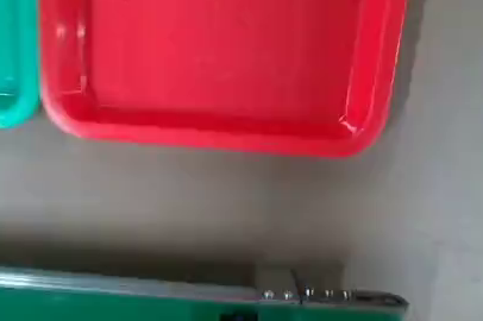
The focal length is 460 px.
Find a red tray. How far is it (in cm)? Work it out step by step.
Position in the image: (242, 32)
Endpoints: (41, 35), (399, 35)
Size in pixels = 399 - 41 = 358 px
Physical size ~ 26.1 cm
Distance = focal length * physical size / size in pixels = 460 * 26.1 / 358 = 33.5 cm
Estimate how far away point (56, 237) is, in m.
0.42
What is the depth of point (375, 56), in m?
0.34
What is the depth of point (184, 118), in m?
0.38
